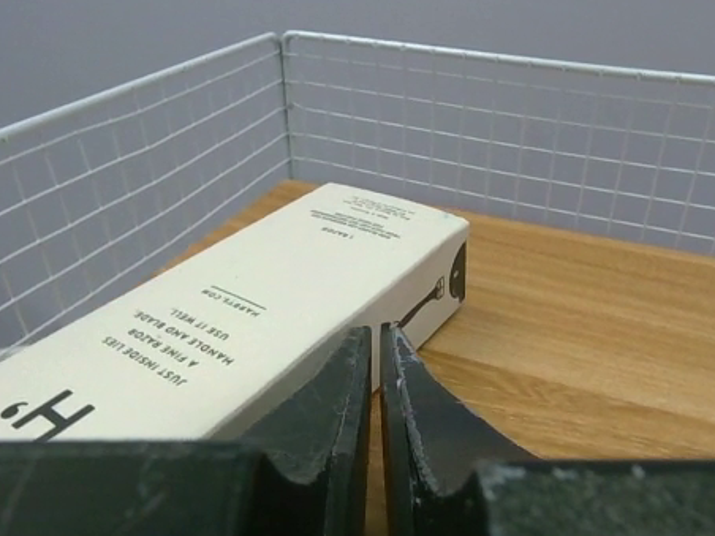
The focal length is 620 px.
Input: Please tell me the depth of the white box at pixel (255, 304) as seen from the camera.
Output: The white box at pixel (255, 304) sits about 14.8cm away.
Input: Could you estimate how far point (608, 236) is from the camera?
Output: About 25.1cm.
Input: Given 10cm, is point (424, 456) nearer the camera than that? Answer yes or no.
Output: Yes.
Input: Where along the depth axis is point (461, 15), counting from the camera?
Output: Approximately 31.7cm.
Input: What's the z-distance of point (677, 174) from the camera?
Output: Approximately 22.9cm.
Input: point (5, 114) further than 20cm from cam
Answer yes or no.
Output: Yes.
